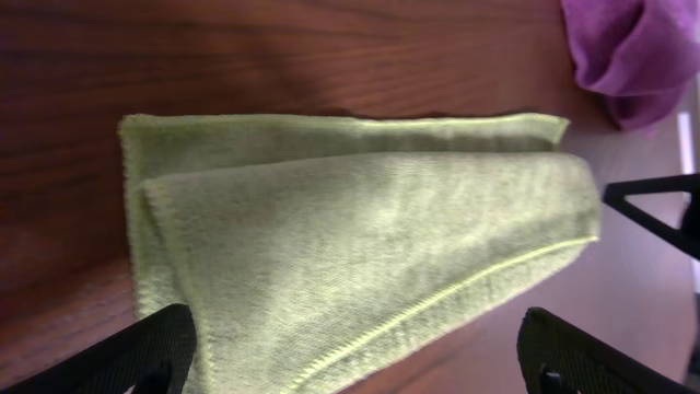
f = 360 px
1. To shove the purple cloth at (632,47) toward the middle of the image, which side of it do you press on, left or right?
Right.
2. With the gripper at the image centre, which of its sides is more likely to bump the purple cloth at (632,47), left or right?
Right.
